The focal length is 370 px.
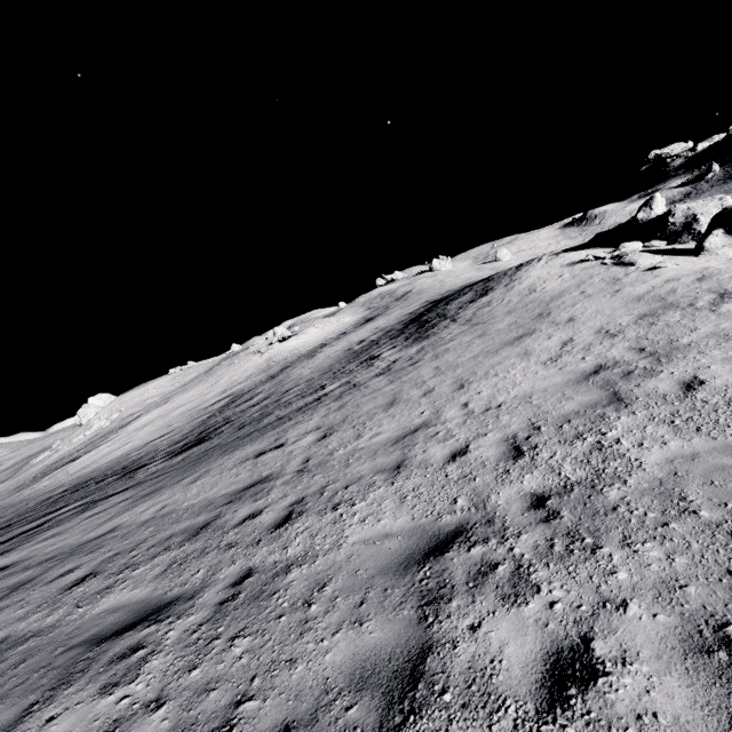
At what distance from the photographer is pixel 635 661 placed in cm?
252

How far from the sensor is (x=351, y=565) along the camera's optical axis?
459 cm

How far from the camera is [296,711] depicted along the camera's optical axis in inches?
112

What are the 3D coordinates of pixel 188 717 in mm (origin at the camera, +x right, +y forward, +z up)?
(-1514, 3115, -2994)

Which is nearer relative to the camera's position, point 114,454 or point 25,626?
point 25,626

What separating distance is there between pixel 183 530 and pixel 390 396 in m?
6.62

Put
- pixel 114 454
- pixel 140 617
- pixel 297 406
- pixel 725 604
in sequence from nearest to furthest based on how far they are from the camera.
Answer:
pixel 725 604, pixel 140 617, pixel 297 406, pixel 114 454

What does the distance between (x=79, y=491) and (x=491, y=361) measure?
67.7ft

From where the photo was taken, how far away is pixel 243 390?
104 feet

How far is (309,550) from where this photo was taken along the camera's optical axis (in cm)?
526

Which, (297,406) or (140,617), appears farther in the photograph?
(297,406)

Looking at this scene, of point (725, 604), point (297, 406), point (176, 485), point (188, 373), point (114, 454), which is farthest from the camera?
point (188, 373)

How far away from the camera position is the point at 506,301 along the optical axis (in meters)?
18.1

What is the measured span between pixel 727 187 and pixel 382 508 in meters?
92.9

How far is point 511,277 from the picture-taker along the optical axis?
2255cm

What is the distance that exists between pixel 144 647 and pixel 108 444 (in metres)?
36.4

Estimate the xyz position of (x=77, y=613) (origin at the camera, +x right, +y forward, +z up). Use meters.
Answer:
(-4.49, 5.69, -3.85)

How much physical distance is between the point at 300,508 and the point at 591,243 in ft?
77.4

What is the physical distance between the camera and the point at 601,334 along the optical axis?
9.95 metres

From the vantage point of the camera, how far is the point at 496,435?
6.85m

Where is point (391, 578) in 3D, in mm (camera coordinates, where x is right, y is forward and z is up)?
(288, 4102, -2378)

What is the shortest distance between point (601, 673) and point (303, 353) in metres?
36.9

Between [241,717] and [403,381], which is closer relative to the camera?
[241,717]
